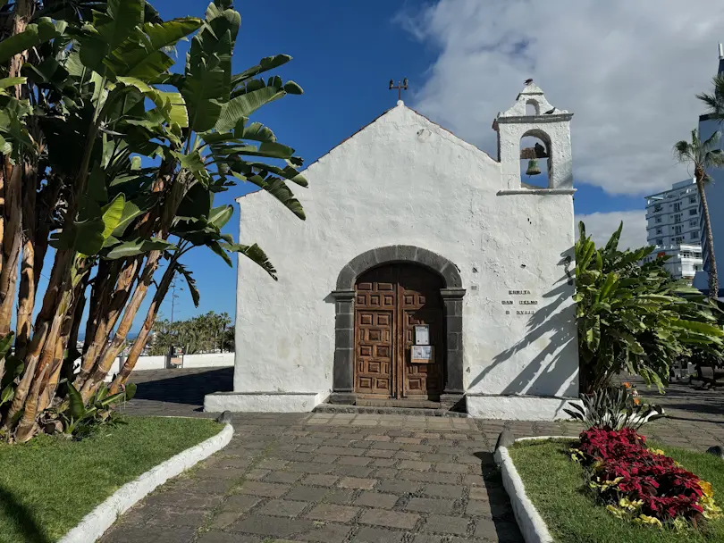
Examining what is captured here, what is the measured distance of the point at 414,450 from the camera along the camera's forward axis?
6.20 meters

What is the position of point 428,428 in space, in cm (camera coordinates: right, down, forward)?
(99, 233, 746)

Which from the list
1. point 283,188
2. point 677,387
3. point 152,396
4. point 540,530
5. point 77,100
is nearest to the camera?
point 540,530

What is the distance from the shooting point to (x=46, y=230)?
578 cm

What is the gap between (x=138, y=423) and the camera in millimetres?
6629

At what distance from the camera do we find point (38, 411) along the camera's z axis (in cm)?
526

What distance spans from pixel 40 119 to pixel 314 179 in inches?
190

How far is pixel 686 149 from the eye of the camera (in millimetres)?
21234

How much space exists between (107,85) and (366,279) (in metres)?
5.45

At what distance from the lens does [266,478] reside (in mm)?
5109

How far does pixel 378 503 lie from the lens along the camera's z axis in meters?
4.44

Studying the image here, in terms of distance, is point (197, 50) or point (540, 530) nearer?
point (540, 530)

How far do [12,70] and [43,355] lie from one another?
9.50 feet

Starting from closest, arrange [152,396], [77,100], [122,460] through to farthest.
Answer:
[122,460] → [77,100] → [152,396]

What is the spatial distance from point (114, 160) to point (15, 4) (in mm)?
1729

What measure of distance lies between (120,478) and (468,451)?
390 cm

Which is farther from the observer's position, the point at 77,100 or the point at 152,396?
the point at 152,396

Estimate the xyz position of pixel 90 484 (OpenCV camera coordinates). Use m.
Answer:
(-2.27, 1.78, 4.20)

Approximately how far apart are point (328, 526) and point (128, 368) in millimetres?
3487

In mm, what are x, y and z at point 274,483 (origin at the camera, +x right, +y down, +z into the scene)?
(-857, 2088, 4945)

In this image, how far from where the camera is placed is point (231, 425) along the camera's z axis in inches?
283

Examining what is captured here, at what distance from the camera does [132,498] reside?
4.23 m

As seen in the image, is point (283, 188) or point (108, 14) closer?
point (108, 14)
